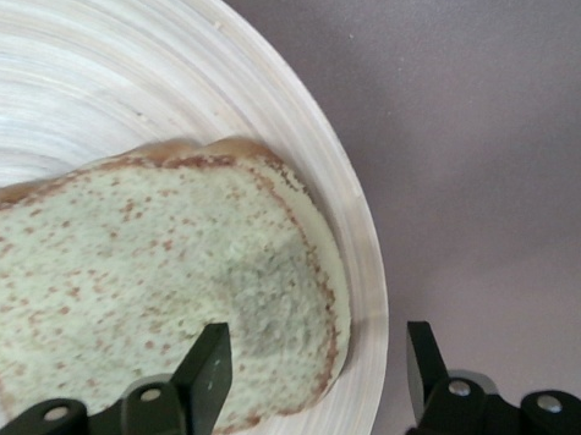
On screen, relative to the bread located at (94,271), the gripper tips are lower.
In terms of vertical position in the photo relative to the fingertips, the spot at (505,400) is further down.
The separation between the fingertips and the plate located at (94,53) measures 13 centimetres.
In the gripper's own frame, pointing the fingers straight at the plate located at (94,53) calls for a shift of 8 centimetres left and 10 centimetres up.
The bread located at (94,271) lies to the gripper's left.
